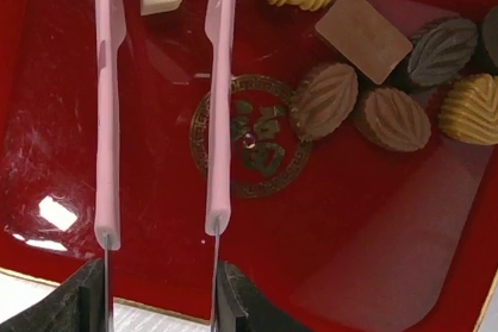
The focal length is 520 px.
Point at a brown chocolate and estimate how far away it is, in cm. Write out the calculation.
Location: (325, 96)
Edges: (293, 129), (353, 69)
Size in the image = √((353 - 293)² + (129 - 69)²) = 85 px
Physical size ≈ 3.4 cm
Distance from the camera = focal length × physical size / size in the image = 520 × 3.4 / 85 = 20.8 cm
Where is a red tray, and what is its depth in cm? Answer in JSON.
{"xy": [371, 233], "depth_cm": 24.2}
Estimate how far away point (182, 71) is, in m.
0.230
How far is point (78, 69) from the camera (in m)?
0.231
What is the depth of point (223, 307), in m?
0.114
